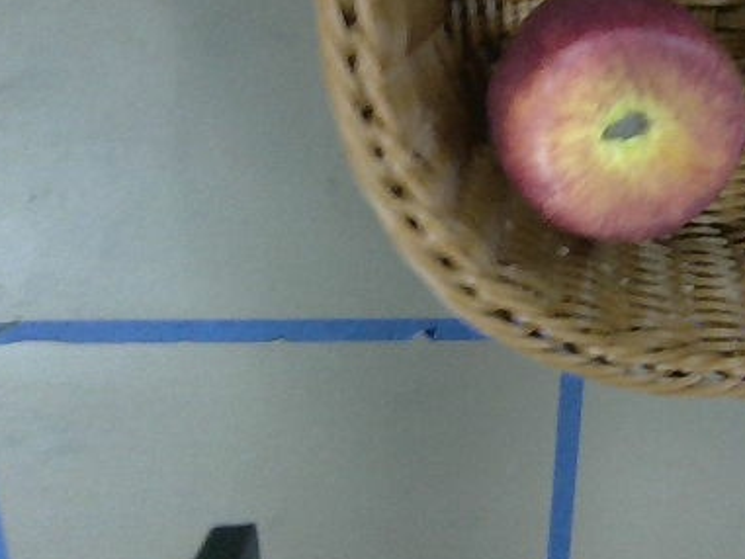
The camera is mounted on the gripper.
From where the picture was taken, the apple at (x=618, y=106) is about twenty-five centimetres away.
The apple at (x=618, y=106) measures seven centimetres across.
